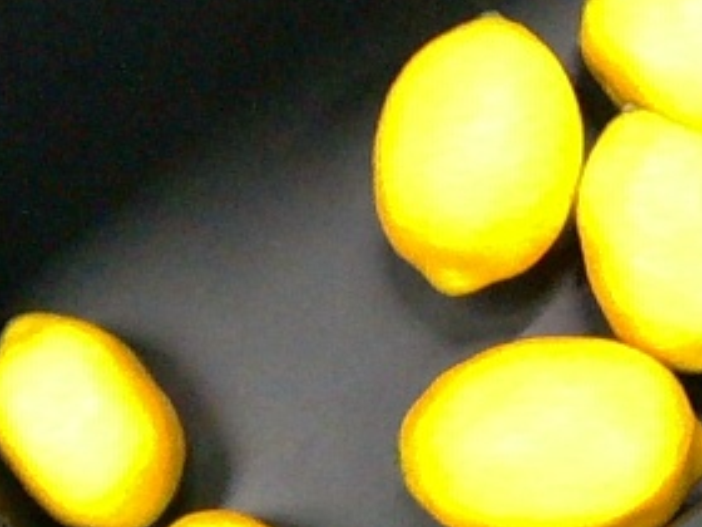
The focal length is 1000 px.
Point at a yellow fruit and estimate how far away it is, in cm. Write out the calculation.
Location: (480, 129)
Opposite edges: (424, 49), (531, 265)
Size in pixels = sqrt((531 - 424)^2 + (265 - 49)^2) = 241 px
True size ≈ 7.5 cm
Depth = focal length * true size / size in pixels = 1000 * 7.5 / 241 = 31.1 cm
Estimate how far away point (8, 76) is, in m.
0.402
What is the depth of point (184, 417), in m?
0.353
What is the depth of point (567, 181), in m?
0.309
